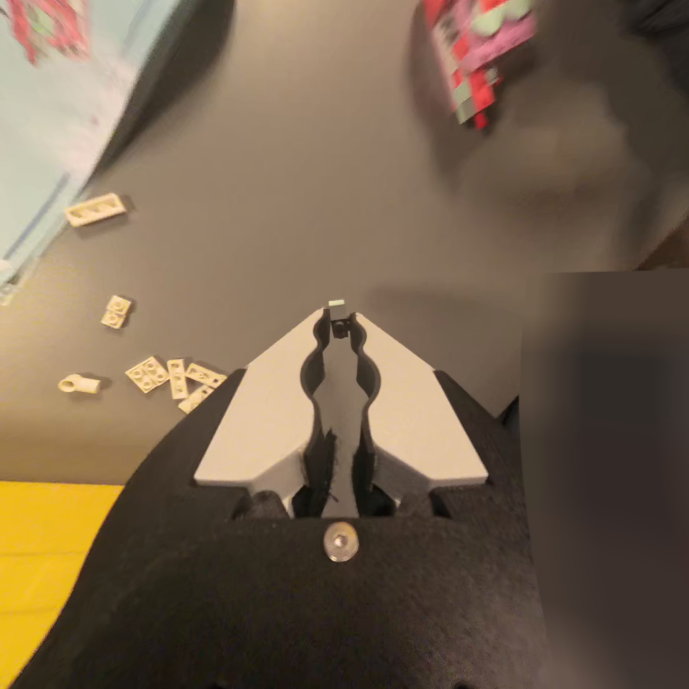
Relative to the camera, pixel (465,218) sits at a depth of 19.2 centimetres.
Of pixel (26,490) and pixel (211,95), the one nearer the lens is pixel (211,95).
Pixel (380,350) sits 10.5 centimetres from the camera.
